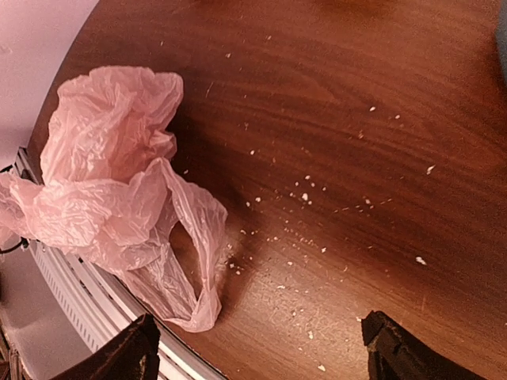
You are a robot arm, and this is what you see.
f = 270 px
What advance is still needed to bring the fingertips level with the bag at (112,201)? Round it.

8 centimetres

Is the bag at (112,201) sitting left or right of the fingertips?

left

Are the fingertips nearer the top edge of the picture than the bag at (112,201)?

no

